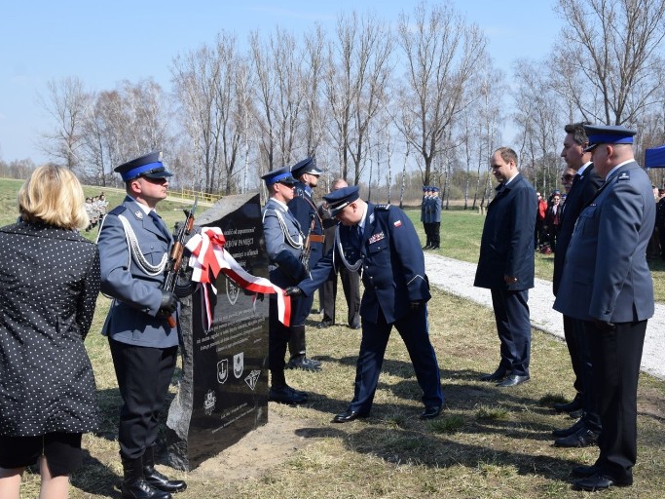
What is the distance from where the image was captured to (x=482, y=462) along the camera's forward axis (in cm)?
474

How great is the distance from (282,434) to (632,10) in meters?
37.3

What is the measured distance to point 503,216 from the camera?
21.7 ft

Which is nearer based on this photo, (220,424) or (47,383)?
(47,383)

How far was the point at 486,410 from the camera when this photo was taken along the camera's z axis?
5830mm

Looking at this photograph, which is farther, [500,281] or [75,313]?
[500,281]

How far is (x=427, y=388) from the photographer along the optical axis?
5.81 m

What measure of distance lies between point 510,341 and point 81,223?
4.54m

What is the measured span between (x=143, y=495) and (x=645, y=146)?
62693 millimetres

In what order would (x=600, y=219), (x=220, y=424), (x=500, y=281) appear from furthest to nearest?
1. (x=500, y=281)
2. (x=220, y=424)
3. (x=600, y=219)

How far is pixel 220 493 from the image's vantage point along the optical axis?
4486 millimetres

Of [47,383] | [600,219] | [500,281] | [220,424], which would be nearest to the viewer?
[47,383]

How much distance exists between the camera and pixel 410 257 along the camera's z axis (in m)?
5.61

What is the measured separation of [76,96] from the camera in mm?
71050

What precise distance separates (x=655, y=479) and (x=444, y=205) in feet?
224

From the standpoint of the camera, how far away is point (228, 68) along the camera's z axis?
59303 mm

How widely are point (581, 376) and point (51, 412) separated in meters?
3.92

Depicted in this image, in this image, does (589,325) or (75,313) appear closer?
(75,313)

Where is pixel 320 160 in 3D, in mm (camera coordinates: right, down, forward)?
(-944, -7301, 59625)

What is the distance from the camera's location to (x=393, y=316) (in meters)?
5.60

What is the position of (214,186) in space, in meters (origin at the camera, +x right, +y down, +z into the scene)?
(-10.64, -5.68, 66.22)

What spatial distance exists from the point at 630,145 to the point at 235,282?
2.70 metres

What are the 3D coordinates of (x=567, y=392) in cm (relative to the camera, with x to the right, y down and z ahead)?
(210, 128, 640)
